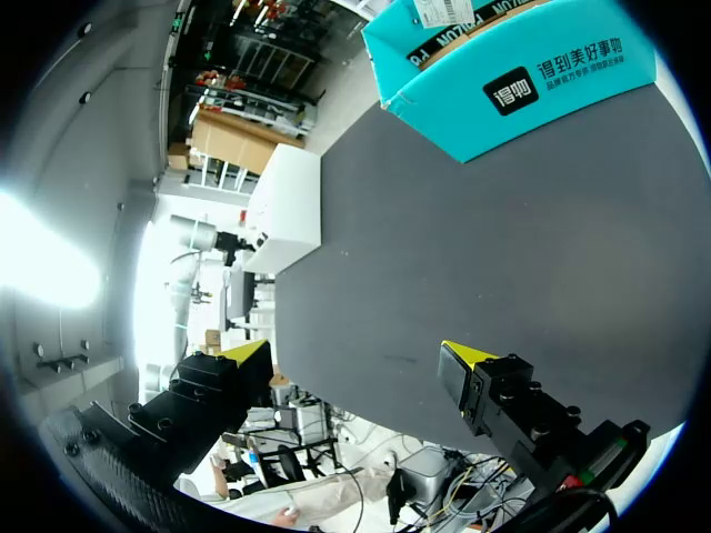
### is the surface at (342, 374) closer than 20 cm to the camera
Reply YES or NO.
NO

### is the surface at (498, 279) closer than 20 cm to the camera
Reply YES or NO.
NO

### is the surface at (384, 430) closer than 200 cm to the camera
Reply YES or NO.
YES

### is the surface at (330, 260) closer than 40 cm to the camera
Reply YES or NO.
NO

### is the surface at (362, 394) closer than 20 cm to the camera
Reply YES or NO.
NO

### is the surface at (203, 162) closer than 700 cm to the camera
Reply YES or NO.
YES

